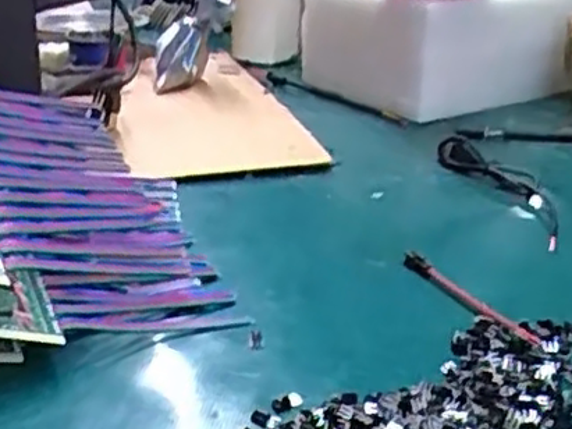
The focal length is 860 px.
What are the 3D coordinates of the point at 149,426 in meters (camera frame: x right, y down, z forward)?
(-0.056, 0.088, 0.351)

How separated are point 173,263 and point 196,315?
4.7cm

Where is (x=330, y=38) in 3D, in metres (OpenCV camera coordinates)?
(0.042, -0.167, 0.818)

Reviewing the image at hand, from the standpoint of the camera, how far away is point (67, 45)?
753 mm

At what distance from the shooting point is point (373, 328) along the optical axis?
1.369ft

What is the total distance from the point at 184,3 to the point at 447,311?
674mm

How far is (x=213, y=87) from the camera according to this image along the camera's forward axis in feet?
2.569

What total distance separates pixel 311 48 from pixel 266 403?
55.3 centimetres

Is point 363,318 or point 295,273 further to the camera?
point 295,273

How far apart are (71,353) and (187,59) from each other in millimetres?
417

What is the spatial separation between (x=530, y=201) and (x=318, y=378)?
0.244 metres

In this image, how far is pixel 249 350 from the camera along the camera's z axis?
0.403m

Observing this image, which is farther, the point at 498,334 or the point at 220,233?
the point at 220,233

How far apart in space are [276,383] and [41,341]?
10.6 cm

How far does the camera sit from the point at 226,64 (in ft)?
2.860

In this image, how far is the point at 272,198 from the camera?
568 mm

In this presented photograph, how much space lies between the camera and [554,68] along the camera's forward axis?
0.778 m

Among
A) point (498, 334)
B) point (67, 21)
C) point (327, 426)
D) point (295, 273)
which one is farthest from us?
point (67, 21)

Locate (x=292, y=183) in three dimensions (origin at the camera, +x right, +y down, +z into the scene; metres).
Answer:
(0.005, -0.021, 0.591)

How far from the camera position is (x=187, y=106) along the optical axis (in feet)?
2.397

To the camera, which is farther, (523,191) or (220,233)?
(523,191)

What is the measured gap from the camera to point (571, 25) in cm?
70.5

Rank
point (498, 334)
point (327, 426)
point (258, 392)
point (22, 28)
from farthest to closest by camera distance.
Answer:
point (22, 28) > point (498, 334) > point (258, 392) > point (327, 426)
